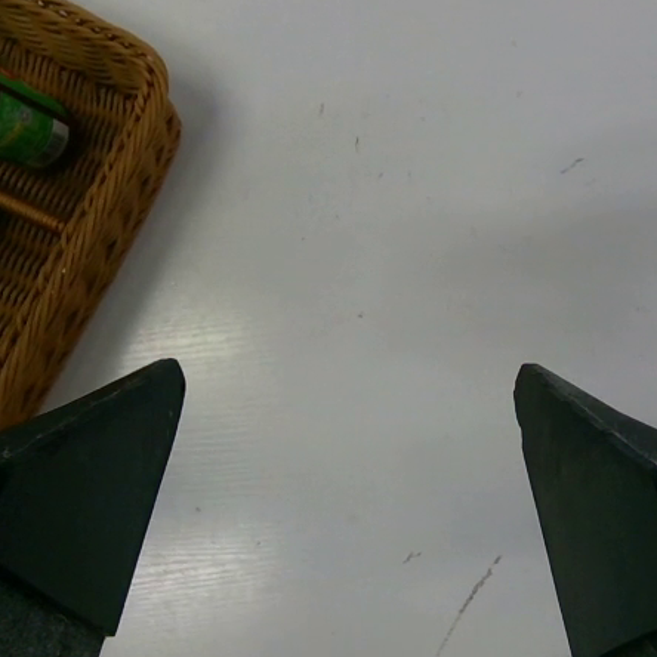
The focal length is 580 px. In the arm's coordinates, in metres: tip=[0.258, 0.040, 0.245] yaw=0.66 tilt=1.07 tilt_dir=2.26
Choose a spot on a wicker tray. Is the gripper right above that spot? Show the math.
Wicker tray: pixel (5, 262)
Going straight down, the gripper lands at: (381, 402)
Gap right in the picture ≈ -0.257 m
Gap up in the picture ≈ 0.092 m
Picture right, in the arm's axes = (cos(yaw), sin(yaw)) = (cos(0.66), sin(0.66)) = (0.790, 0.613)
Picture up, in the arm's axes = (-sin(yaw), cos(yaw)) = (-0.613, 0.790)
Move = gap right · picture right + gap up · picture up = -0.257 · (0.790, 0.613) + 0.092 · (-0.613, 0.790) = (-0.259, -0.085) m
New position = tip + move = (0.258, 0.040) + (-0.259, -0.085) = (-0.001, -0.045) m
Distance to move = √((-0.259)² + (-0.085)²) = 0.273 m
Lined up (within 0.02 m)? 0.273 ≥ 0.02, so no
